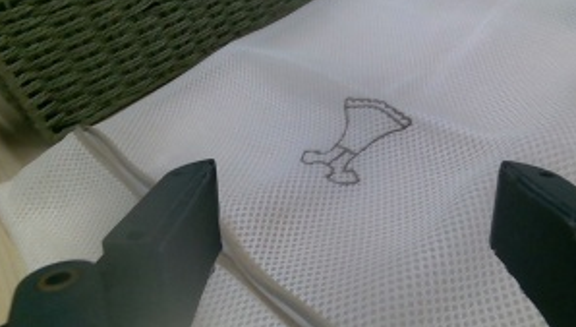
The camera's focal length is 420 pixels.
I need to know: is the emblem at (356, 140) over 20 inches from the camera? nope
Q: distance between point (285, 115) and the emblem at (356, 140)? 2.6 inches
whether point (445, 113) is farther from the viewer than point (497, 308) yep
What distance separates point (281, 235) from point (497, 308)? 4.5 inches
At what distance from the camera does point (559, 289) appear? 2.9 inches
